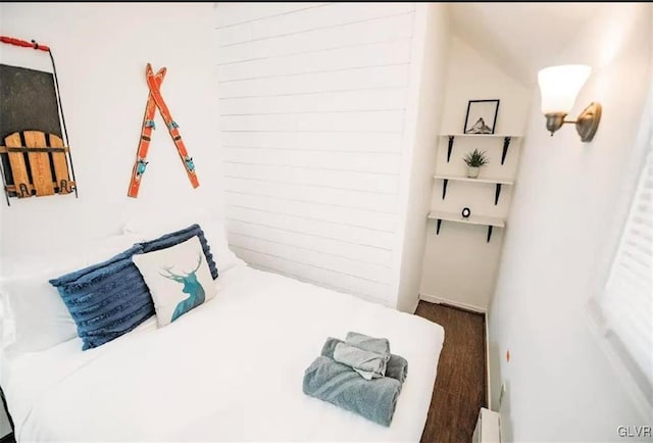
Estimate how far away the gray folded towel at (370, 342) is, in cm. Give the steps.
Endpoints: (345, 338), (390, 347)
Physical size ≈ 20.1 cm
Apparent size = √((390 - 345)² + (347 - 338)²) = 46 px
Focal length ≈ 290 px
Depth = focal length × physical size / apparent size = 290 × 20.1 / 46 = 126.7 cm
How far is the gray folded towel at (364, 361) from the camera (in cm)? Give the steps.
Endpoints: (322, 348), (407, 365)
Physical size ≈ 36.6 cm
Apparent size = √((407 - 322)² + (365 - 348)²) = 87 px
Depth = focal length × physical size / apparent size = 290 × 36.6 / 87 = 122.0 cm
